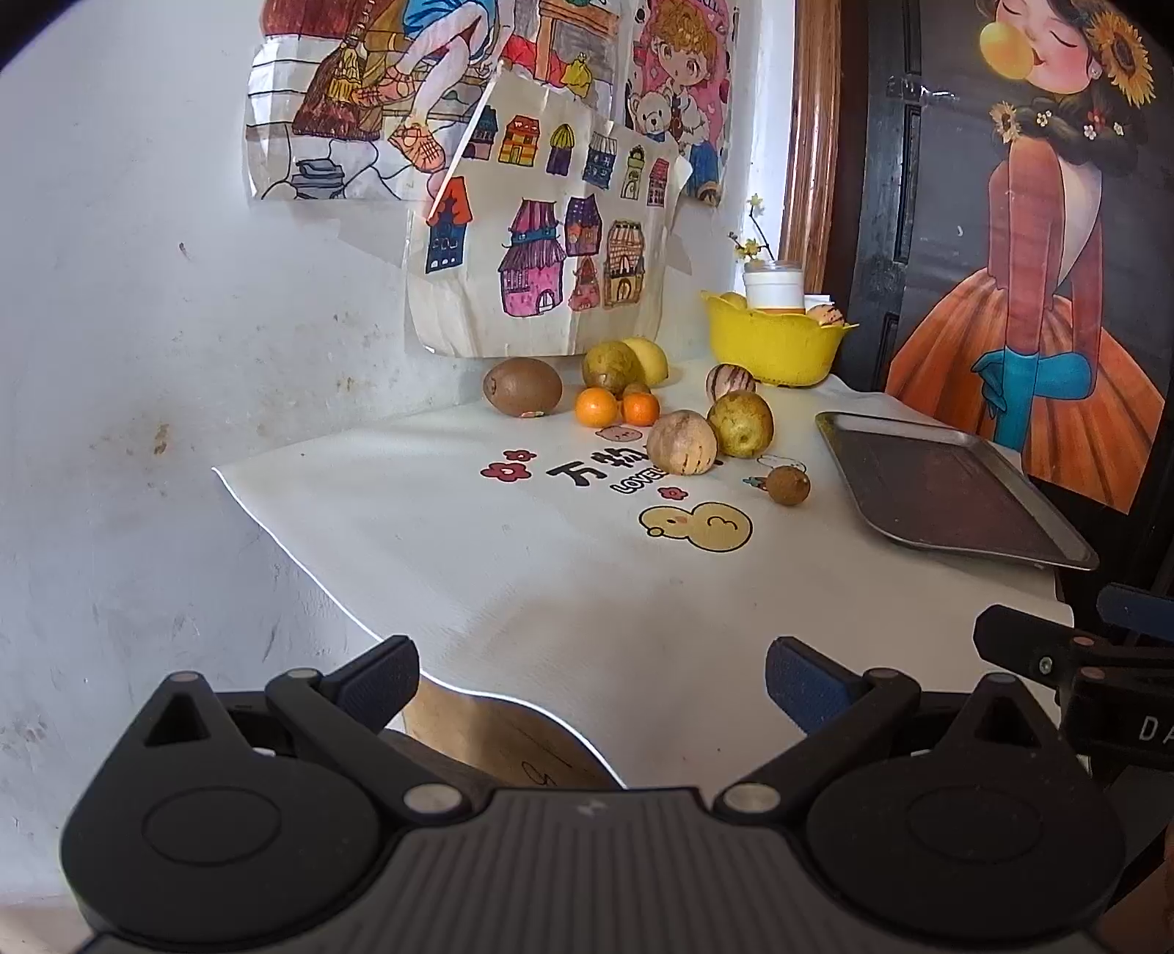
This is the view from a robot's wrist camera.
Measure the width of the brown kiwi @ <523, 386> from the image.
6.5 cm
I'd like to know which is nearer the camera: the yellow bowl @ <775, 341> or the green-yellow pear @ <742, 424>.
The green-yellow pear
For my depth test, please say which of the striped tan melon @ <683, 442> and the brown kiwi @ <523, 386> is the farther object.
The brown kiwi
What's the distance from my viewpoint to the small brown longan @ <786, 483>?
32.8 cm
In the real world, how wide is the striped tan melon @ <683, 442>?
4.7 cm
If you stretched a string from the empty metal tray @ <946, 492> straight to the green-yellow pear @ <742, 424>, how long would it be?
19.4 cm
